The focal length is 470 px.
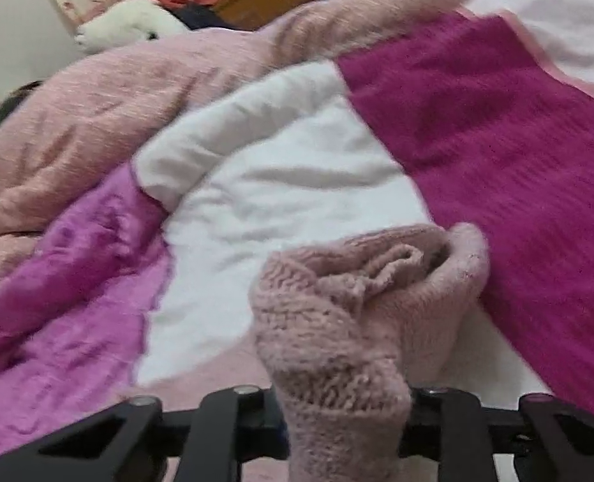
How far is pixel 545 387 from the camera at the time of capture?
7.40 inches

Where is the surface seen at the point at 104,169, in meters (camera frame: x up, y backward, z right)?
(0.114, -0.702, -0.305)

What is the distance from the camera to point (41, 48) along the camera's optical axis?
2.310 meters

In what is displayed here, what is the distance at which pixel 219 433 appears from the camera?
79mm

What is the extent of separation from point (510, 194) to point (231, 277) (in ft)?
0.822

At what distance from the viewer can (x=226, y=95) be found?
2.098ft

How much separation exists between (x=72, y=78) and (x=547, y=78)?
0.834 metres

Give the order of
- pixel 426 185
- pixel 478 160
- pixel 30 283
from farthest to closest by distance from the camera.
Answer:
pixel 30 283, pixel 426 185, pixel 478 160

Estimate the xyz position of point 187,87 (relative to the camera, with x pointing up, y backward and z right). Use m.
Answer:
(0.247, -0.723, -0.178)

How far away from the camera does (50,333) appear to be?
56.5 cm

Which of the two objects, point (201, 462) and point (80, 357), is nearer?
point (201, 462)

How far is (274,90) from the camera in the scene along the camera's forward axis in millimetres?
556

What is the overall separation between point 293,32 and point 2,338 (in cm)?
60.2

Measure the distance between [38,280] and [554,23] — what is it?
0.681m

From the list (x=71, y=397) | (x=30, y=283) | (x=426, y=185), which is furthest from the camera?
(x=30, y=283)

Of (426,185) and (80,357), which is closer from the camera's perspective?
(426,185)

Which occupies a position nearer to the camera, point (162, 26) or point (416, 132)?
point (416, 132)

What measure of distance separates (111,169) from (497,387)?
0.658 m

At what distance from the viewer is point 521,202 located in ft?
0.941

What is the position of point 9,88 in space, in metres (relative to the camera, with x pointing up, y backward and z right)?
(0.914, -2.367, -1.736)

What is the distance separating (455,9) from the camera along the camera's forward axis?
0.528 meters

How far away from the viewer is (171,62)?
0.854 meters

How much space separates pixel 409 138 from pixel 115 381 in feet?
1.177
